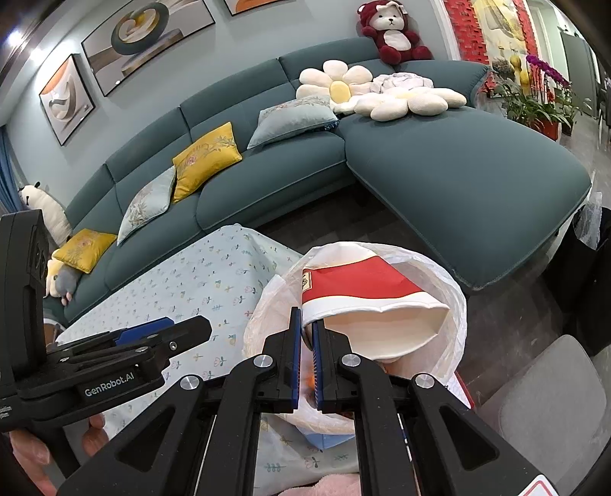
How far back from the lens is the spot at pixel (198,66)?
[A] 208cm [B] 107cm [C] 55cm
[B]
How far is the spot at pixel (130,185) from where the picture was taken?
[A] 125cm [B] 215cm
[A]
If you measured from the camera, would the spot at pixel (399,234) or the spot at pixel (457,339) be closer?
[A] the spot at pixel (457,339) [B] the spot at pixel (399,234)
[A]
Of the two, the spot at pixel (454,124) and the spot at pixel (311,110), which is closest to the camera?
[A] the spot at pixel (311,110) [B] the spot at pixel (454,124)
[B]
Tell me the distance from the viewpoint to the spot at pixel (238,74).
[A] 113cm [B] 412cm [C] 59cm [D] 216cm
[A]
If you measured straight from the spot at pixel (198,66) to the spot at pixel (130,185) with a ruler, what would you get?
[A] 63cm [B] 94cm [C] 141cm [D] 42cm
[B]
